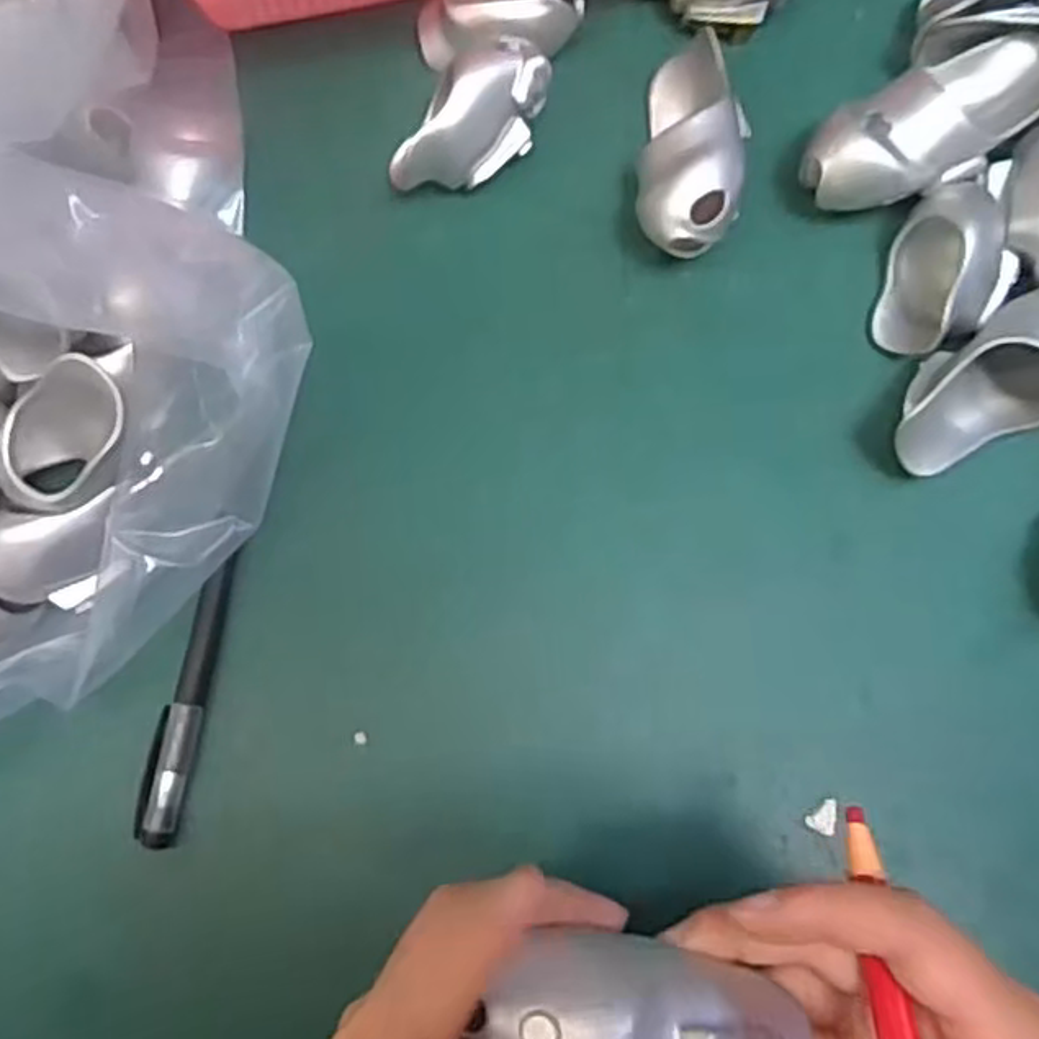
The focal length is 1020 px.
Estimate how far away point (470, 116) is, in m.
0.341
